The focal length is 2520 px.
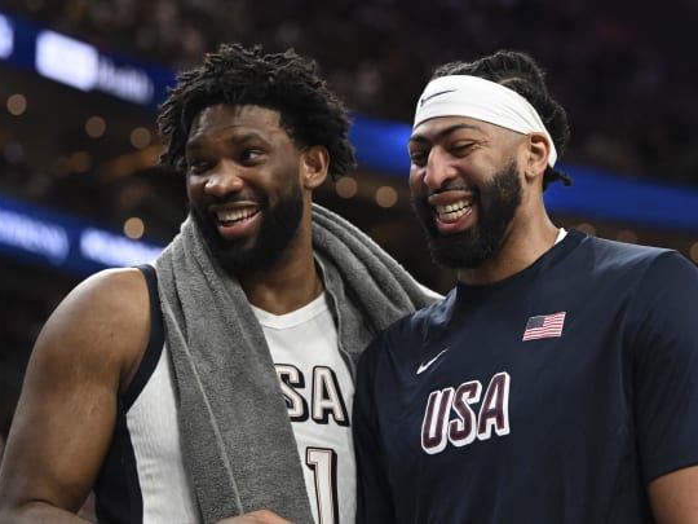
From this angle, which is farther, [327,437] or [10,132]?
[10,132]

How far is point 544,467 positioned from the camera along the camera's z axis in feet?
17.6

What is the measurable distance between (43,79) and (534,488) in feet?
87.7

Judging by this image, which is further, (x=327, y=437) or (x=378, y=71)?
(x=378, y=71)

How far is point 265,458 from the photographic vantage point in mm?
5698

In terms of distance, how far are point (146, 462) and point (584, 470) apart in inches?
41.0

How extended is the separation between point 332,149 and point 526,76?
647 millimetres

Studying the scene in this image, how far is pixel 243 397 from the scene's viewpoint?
5827 millimetres

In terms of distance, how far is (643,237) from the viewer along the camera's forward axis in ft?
146

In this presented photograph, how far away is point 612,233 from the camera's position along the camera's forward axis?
4423 cm

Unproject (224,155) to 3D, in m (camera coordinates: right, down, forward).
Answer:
(-0.30, -0.26, 6.16)

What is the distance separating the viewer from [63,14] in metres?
31.1

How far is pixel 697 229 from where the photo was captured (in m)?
42.9

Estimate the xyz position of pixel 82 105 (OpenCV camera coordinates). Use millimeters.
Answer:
(-3612, -2117, 34170)

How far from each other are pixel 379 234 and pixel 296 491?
39.2 metres

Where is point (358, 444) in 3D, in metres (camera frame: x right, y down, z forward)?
(0.02, 0.44, 6.14)

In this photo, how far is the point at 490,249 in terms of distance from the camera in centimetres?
599

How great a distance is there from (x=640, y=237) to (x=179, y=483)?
39119mm

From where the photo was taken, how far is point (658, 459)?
5.13m

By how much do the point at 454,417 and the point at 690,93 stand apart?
150 ft

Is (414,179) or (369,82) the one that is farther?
(369,82)
